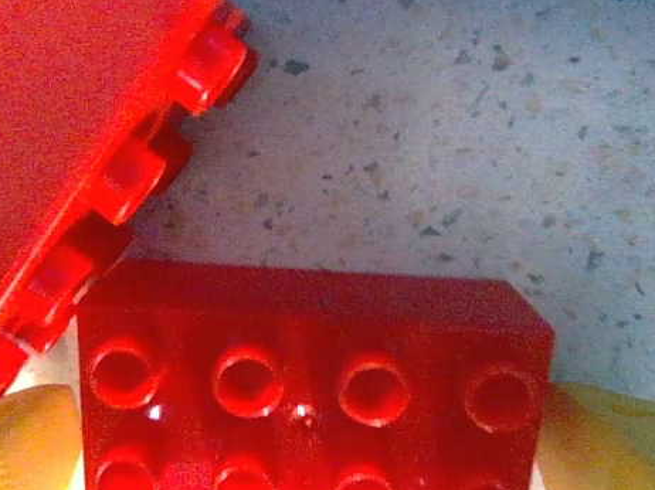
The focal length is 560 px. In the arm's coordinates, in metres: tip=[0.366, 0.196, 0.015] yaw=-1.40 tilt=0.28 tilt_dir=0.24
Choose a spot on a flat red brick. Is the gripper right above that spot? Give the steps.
Flat red brick: pixel (315, 407)
Going straight down, the gripper lands at: (305, 412)
Error right in the picture ≈ 0.002 m
Error up in the picture ≈ 0.012 m
Picture right, in the arm's axes = (cos(yaw), sin(yaw)) = (cos(-1.40), sin(-1.40)) = (0.170, -0.985)
Picture up, in the arm's axes = (-sin(yaw), cos(yaw)) = (0.985, 0.170)
Move = error right · picture right + error up · picture up = 0.002 · (0.170, -0.985) + 0.012 · (0.985, 0.170) = (0.012, 0.000) m
Target = tip + move = (0.366, 0.196) + (0.012, 0.000) = (0.378, 0.196) m
Distance to move = √(0.012² + 0.000²) = 0.012 m
Lined up (within 0.02 m)? 0.012 < 0.02, so yes
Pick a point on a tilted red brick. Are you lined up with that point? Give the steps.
Tilted red brick: pixel (27, 146)
Going straight down, the gripper lands at: (305, 412)
Error right in the picture ≈ -0.027 m
Error up in the picture ≈ 0.047 m
Picture right, in the arm's axes = (cos(yaw), sin(yaw)) = (cos(-1.40), sin(-1.40)) = (0.170, -0.985)
Picture up, in the arm's axes = (-sin(yaw), cos(yaw)) = (0.985, 0.170)
Move = error right · picture right + error up · picture up = -0.027 · (0.170, -0.985) + 0.047 · (0.985, 0.170) = (0.042, 0.035) m
Target = tip + move = (0.366, 0.196) + (0.042, 0.035) = (0.408, 0.231) m
Distance to move = √(0.042² + 0.035²) = 0.055 m
Lined up (within 0.02 m)? 0.055 ≥ 0.02, so no
